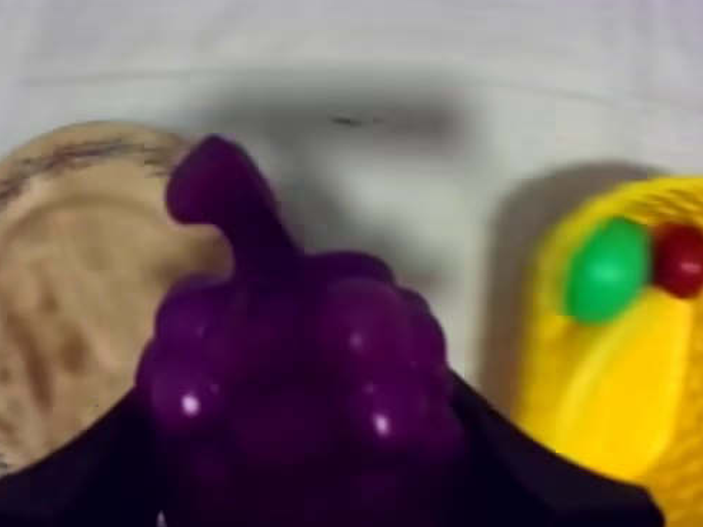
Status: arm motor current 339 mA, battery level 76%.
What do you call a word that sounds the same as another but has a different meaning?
It is called a homophone.
camera to the surface at (499, 133) distance pls
Reply in plain English.
The distance between the lens and the surface at (499, 133) is 33.8 centimeters.
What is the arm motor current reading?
The arm motor current is 339 mA.
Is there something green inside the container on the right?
Yes, there is a green rounded item inside it.
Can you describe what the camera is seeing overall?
A purple toy bunch of grapes is close to the camera, between dark gripper fingers, above a pale surface. A round brown item is on the left, and a yellow container holding green, red and yellow items is on the right.
i need the depth for the round wooden board @ (39, 303)
Reply in plain English.
The distance from the camera to the round wooden board @ (39, 303) is 34.9 centimeters.
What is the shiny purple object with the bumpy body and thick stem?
It is a toy bunch of grapes.
